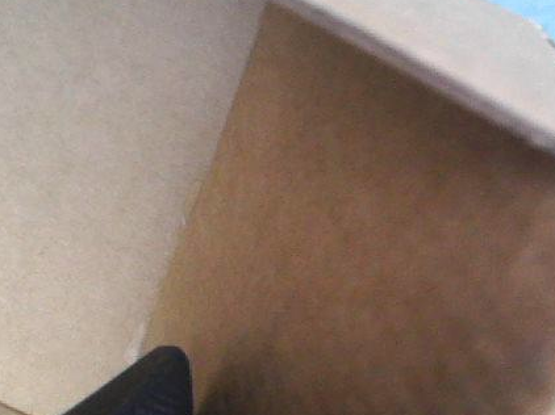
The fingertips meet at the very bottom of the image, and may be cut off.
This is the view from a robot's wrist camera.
How would the gripper need to translate, in its own coordinates, for its tips to touch the flat-cut brown cardboard box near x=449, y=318 in millimetres?
right: 8 / up: 34 / back: 31
